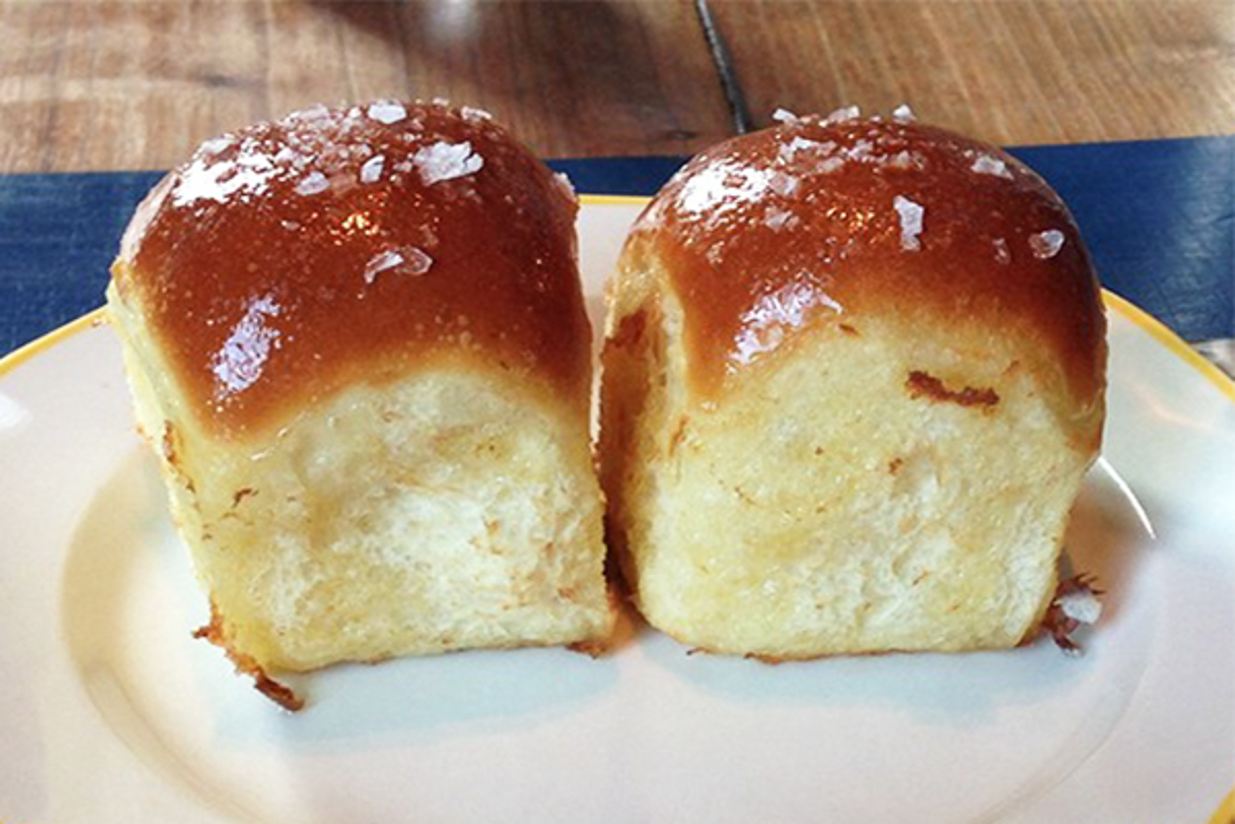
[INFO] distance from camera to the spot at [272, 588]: 28 centimeters
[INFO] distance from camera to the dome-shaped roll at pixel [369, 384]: 26 centimeters
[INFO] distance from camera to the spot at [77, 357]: 33 centimeters
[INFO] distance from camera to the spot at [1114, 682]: 29 centimeters
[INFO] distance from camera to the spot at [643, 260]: 29 centimeters
